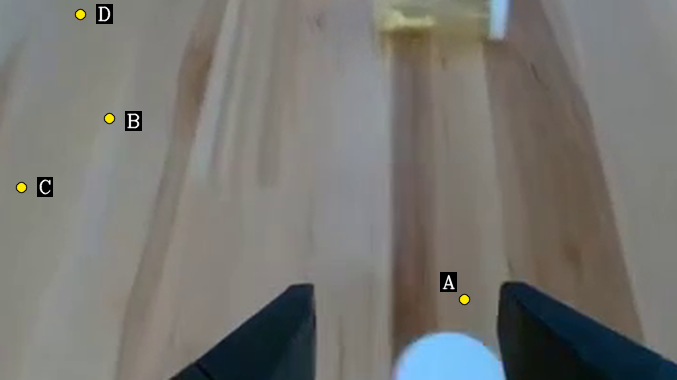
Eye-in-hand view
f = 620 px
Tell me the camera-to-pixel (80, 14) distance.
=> 33.9 cm
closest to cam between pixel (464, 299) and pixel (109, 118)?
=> pixel (464, 299)
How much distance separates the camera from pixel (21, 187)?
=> 27.1 cm
